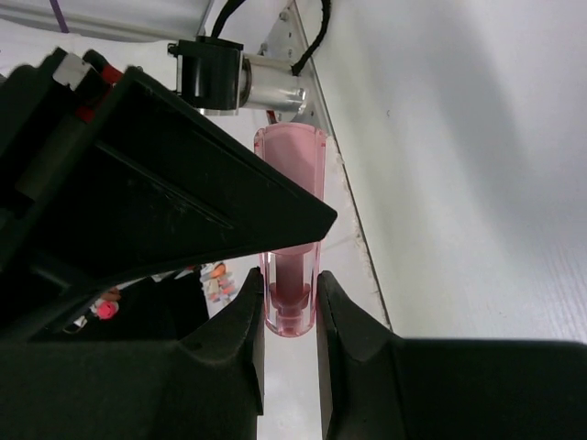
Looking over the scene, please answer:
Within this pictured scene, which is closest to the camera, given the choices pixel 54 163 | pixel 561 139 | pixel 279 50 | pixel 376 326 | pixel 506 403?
pixel 506 403

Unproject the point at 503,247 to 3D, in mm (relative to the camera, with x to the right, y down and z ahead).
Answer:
(158, 18, 279)

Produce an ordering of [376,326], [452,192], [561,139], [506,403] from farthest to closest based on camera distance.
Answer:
[452,192], [561,139], [376,326], [506,403]

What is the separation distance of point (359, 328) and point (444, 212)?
0.864ft

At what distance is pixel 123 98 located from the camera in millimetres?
102

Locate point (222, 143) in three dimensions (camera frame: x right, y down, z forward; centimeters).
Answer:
(-2.5, -2.6, 11.6)

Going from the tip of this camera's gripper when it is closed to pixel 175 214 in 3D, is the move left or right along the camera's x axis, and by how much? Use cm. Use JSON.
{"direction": "left", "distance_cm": 3.8}

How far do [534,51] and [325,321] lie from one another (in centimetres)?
26.1

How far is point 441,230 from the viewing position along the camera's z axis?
32.4 cm

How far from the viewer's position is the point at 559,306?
25.0 cm

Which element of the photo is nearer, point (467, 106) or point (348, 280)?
point (467, 106)

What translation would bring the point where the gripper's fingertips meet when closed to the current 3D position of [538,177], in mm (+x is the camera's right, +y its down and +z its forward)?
(172, -55, 104)

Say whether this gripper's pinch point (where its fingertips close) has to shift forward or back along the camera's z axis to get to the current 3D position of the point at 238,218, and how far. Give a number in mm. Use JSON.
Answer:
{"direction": "back", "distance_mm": 27}

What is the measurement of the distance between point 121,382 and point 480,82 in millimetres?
321

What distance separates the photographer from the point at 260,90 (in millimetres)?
438

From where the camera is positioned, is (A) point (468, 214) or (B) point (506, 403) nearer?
(B) point (506, 403)

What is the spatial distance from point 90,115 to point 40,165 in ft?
0.07

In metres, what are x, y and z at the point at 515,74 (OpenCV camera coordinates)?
(0.156, -0.109, 0.259)

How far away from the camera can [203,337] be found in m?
0.08

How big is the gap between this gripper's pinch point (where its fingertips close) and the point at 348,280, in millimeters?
292

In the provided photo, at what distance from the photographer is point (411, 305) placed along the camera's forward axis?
362 millimetres

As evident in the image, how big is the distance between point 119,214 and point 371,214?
31.4cm

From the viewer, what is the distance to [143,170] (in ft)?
0.36

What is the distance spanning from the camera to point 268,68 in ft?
1.44

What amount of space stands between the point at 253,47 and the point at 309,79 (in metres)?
0.18

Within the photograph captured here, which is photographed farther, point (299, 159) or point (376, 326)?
point (299, 159)

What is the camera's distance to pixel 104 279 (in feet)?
0.36
